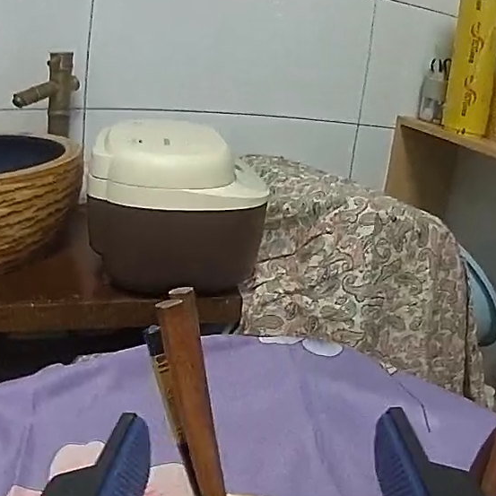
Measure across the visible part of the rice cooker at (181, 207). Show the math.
Actual size: about 22.0 cm
Edge pixels: (86, 207), (265, 207)
Apparent size = 265 - 86 = 179 px
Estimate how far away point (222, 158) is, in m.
0.648
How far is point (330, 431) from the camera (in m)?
0.457
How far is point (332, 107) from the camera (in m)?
1.157
